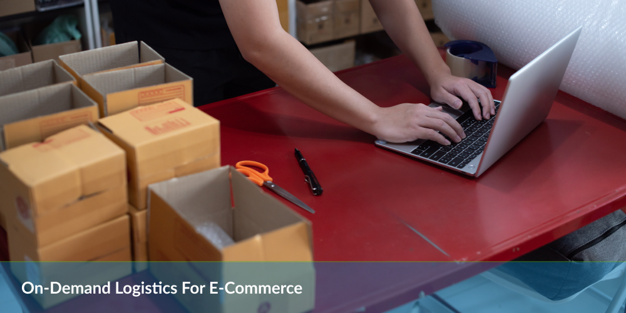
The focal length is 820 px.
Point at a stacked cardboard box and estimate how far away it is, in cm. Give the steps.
Location: (163, 144)
Edge pixels: (122, 148), (218, 134)
Size in the image = √((218 − 122)² + (148 − 134)²) = 97 px
Real size ≈ 15.6 cm
Depth = focal length × real size / size in the image = 820 × 15.6 / 97 = 131.9 cm
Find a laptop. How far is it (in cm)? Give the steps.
Location: (507, 118)
Edge pixels: (434, 163), (580, 30)
Size in the image = √((580 − 434)² + (163 − 30)²) = 197 px
Real size ≈ 39.5 cm
Depth = focal length × real size / size in the image = 820 × 39.5 / 197 = 164.4 cm
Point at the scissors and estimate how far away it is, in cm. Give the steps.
Location: (267, 181)
Edge pixels: (237, 162), (314, 212)
Size in the image = √((314 − 237)² + (212 − 162)²) = 92 px
Real size ≈ 17.5 cm
Depth = focal length × real size / size in the image = 820 × 17.5 / 92 = 156.0 cm
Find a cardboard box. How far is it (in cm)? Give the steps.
Location: (69, 253)
Edge pixels: (12, 269), (129, 248)
Size in the image = √((129 − 12)² + (269 − 248)²) = 119 px
Real size ≈ 18.9 cm
Depth = focal length × real size / size in the image = 820 × 18.9 / 119 = 130.2 cm
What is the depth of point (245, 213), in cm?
136.4
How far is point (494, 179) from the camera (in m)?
1.594
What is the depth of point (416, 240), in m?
1.433
